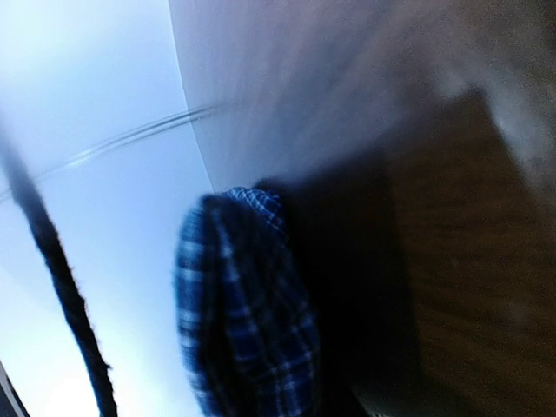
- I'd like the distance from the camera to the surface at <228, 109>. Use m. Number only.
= 0.148
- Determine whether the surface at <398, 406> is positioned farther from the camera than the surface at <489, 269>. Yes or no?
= yes
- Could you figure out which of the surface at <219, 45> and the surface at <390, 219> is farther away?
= surface at <219, 45>
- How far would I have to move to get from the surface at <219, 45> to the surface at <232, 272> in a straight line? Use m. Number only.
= 0.104
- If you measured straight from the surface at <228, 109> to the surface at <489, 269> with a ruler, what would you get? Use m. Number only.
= 0.144
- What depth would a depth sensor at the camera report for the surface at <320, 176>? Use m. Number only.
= 0.065
